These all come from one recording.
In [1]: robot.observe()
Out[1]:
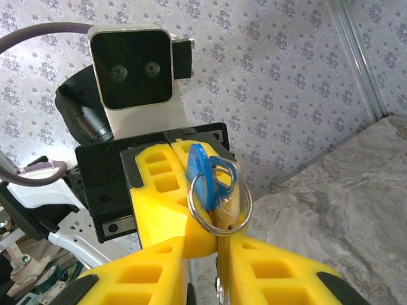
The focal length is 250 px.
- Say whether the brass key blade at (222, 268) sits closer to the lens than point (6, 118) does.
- yes
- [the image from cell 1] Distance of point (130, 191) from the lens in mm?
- 104 mm
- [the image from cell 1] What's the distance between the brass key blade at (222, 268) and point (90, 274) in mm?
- 45 mm
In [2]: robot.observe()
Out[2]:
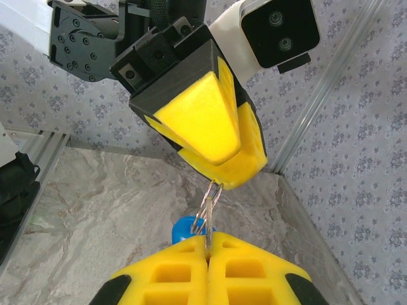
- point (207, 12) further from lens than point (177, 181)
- no
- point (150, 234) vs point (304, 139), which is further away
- point (304, 139)
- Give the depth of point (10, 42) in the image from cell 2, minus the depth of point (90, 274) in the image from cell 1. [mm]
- 511 mm
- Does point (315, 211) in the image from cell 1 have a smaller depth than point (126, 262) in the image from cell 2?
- no
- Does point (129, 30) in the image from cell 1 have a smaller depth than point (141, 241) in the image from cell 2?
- yes
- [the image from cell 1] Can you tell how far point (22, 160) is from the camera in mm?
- 690 mm
